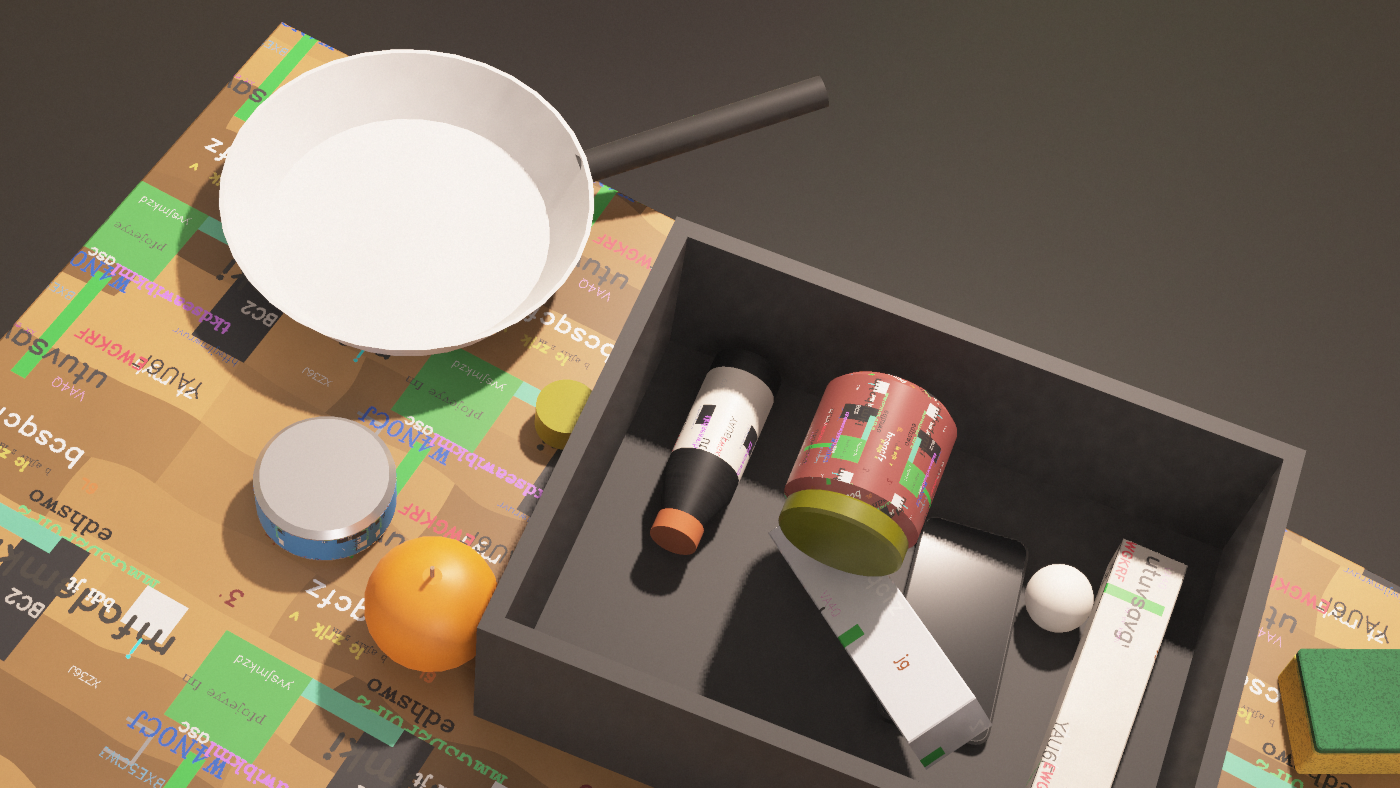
[request] Camera distance of the jar at (867, 473)?
(A) 1.2 m
(B) 0.6 m
[reply] A
[request] Camera distance of the box at (893, 655)?
(A) 2.5 m
(B) 1.2 m
(C) 0.6 m
[reply] B
[request] Camera distance of the spot at pixel (894, 567)?
(A) 2.5 m
(B) 1.2 m
(C) 5.2 m
[reply] B
[request] Camera distance of the can at (325, 488)?
(A) 1.3 m
(B) 2.5 m
(C) 4.7 m
(D) 9.0 m
[reply] A
[request] Camera distance of the spot at pixel (939, 771)?
(A) 1.9 m
(B) 4.1 m
(C) 2.8 m
(D) 1.3 m
[reply] D
